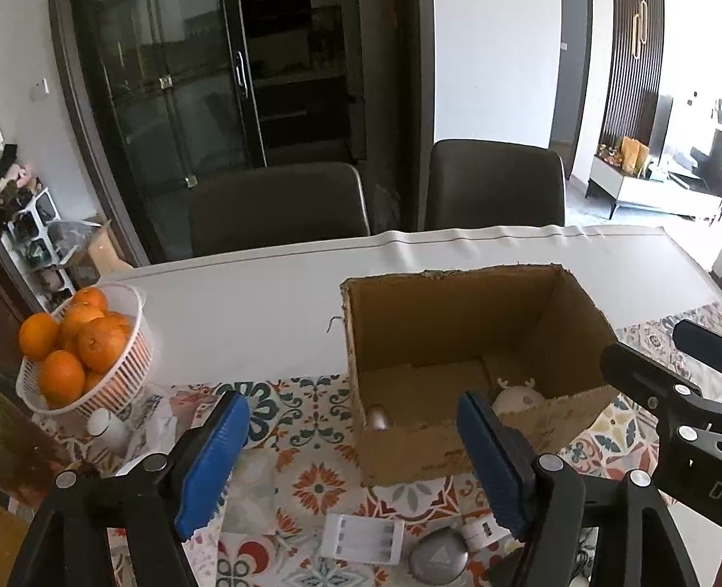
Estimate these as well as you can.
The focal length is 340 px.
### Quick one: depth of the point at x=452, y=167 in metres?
0.76 metres

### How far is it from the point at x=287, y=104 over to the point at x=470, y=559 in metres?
3.34 metres

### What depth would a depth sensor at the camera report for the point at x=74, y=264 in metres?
1.20 metres

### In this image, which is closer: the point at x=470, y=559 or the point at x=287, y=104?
The point at x=470, y=559

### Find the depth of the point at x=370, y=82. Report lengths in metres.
1.32 metres

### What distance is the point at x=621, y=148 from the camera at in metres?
1.90 metres

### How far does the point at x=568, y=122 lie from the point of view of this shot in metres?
2.72 metres

